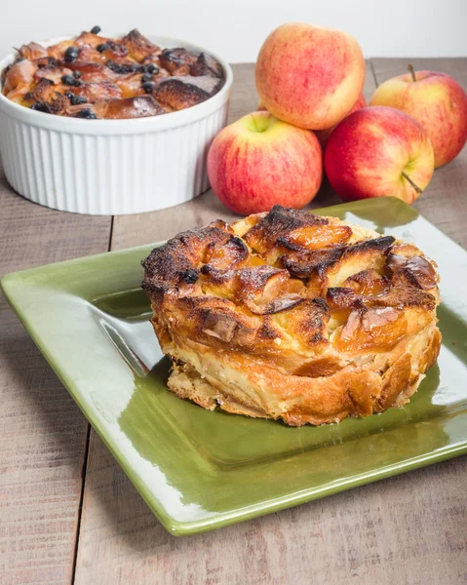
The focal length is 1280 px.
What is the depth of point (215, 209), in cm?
84.8
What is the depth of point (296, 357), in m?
0.607
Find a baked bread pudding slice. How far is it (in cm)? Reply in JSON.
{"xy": [294, 317], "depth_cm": 61.2}
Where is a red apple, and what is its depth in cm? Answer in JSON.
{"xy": [264, 164], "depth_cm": 79.6}
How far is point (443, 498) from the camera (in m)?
0.602
